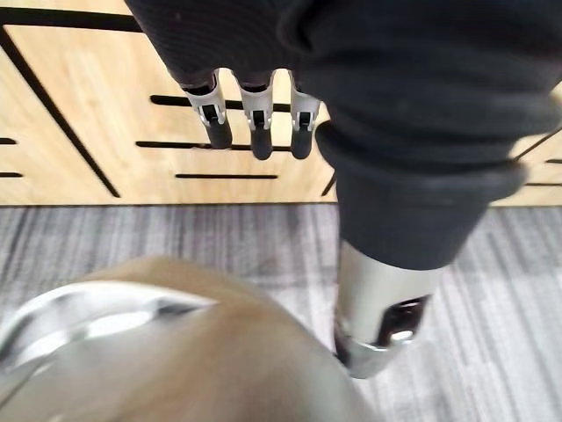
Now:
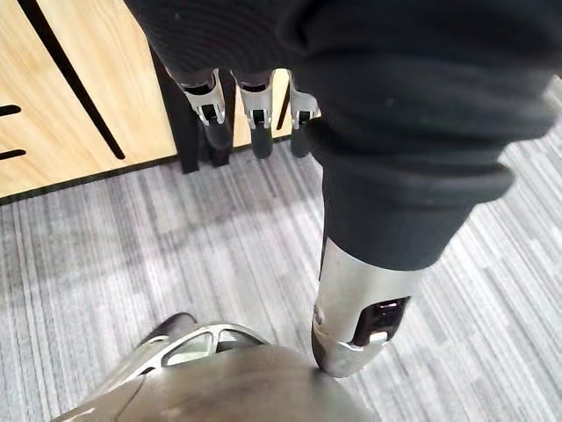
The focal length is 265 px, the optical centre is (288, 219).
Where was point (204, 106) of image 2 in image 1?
on the gripper
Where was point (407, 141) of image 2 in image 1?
on the gripper
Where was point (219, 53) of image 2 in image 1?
on the gripper
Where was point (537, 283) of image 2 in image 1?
out of view
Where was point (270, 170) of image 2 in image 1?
hidden
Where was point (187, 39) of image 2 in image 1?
on the gripper
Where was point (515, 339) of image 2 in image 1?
out of view
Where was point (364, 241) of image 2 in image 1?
on the gripper
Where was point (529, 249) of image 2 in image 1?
out of view
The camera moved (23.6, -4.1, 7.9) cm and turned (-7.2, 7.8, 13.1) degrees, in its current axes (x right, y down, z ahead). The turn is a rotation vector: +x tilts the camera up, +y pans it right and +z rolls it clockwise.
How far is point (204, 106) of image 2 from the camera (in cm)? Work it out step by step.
In image 1: it moves with the camera, so can't triangulate
Depth: about 14.3 cm
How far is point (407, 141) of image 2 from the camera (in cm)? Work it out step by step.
In image 1: it moves with the camera, so can't triangulate
Depth: about 5.4 cm
